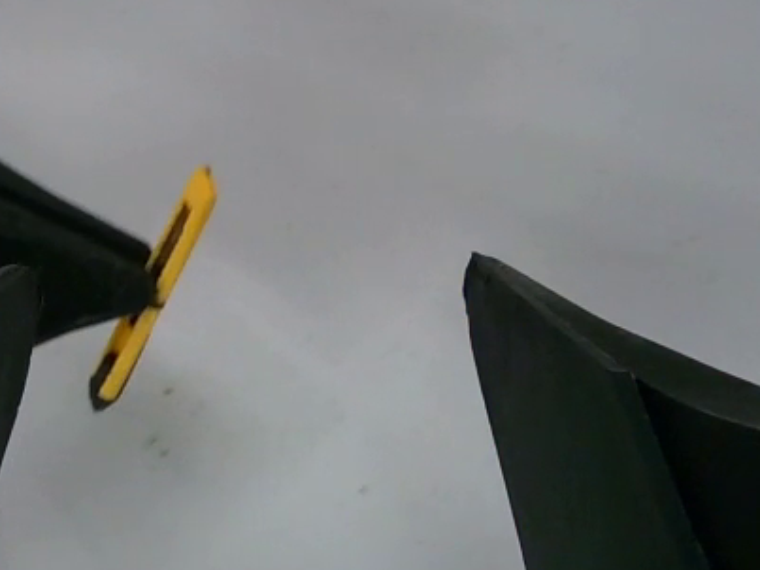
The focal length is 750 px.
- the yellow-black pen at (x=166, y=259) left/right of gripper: left
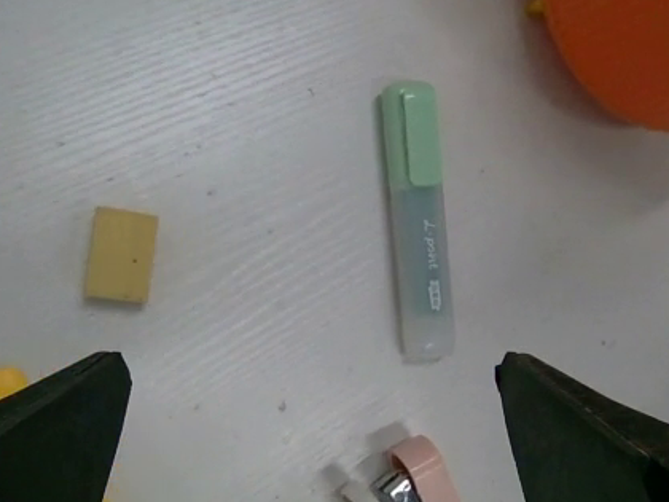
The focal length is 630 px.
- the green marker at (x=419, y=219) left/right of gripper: right
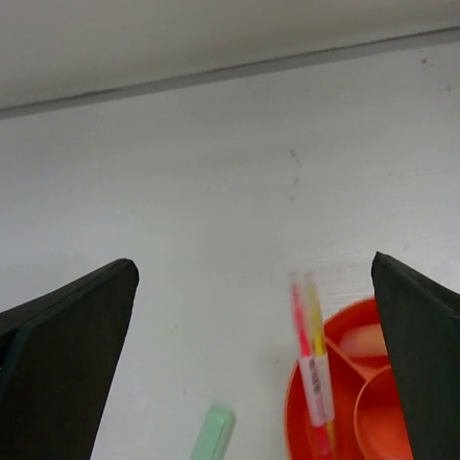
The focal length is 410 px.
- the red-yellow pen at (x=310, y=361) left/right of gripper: right
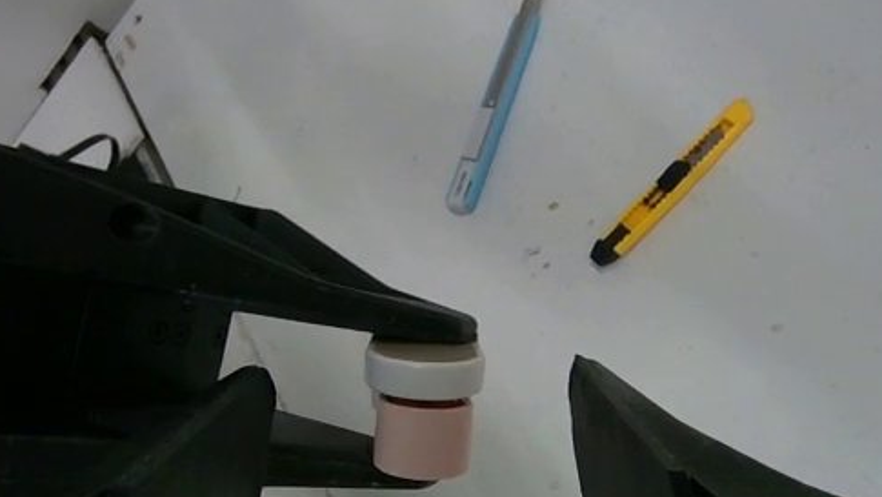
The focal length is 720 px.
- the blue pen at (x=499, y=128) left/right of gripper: right
